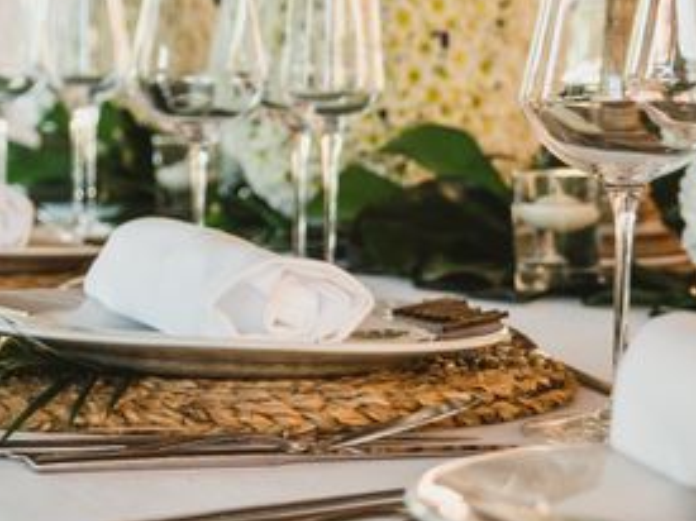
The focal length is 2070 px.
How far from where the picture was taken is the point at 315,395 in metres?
1.05

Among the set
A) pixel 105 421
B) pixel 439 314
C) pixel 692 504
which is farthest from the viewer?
pixel 439 314

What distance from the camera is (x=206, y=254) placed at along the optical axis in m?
1.11

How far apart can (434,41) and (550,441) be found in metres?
0.95

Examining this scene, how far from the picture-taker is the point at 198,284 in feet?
3.58

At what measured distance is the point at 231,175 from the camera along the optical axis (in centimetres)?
212

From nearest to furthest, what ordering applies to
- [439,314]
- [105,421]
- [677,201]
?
[105,421]
[439,314]
[677,201]

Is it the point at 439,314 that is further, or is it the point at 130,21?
the point at 130,21

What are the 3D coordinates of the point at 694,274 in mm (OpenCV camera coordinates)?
(271, 11, 1642)

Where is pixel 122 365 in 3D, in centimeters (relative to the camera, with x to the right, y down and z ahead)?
(-12, 6, 109)

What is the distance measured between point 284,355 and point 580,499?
345mm

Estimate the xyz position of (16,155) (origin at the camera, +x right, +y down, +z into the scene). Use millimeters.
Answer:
(-410, -130, 2563)

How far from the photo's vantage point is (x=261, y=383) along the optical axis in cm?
108

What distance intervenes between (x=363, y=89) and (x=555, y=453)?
0.67 m

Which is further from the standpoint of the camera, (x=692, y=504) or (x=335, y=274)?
(x=335, y=274)

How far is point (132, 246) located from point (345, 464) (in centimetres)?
27

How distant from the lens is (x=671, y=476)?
30.6 inches

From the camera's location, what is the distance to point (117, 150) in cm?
238

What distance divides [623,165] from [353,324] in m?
0.18

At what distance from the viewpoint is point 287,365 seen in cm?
108

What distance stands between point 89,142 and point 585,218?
0.60 meters

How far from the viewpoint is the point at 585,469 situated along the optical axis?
791mm
